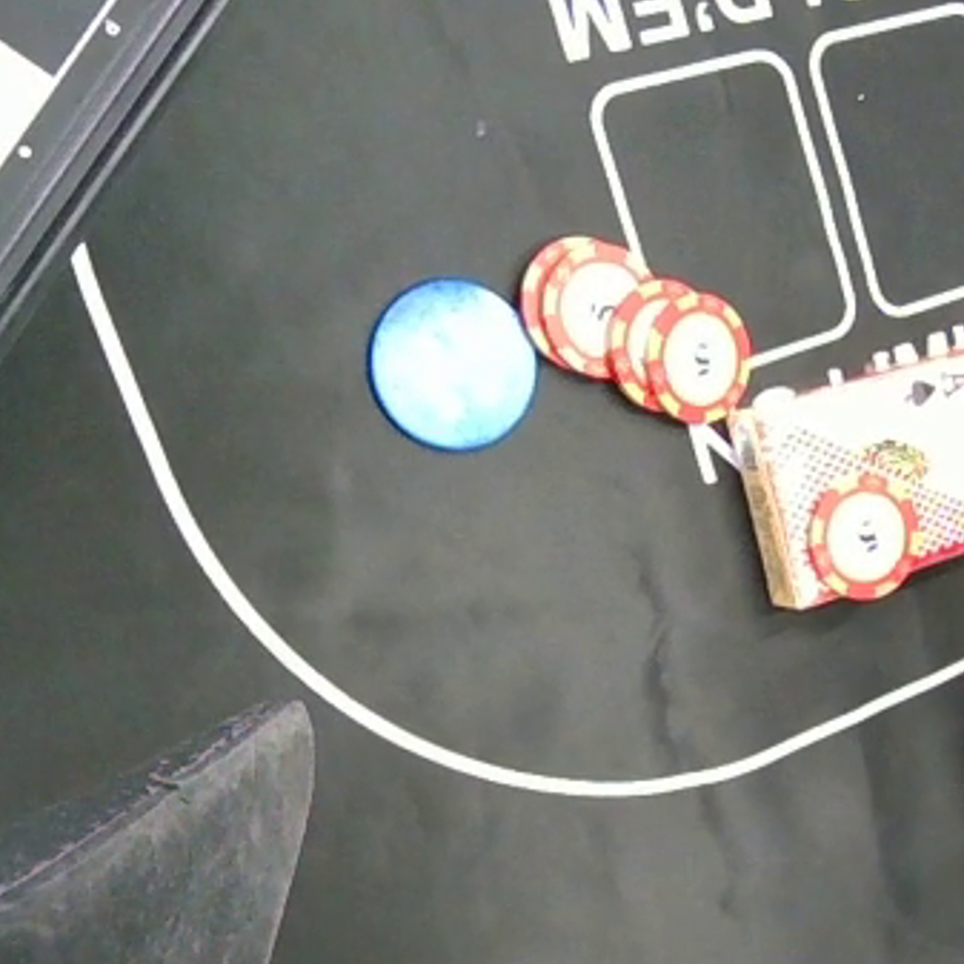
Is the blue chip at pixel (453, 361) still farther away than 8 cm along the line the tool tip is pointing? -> Yes
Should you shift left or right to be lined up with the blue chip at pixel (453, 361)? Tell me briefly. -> Left.
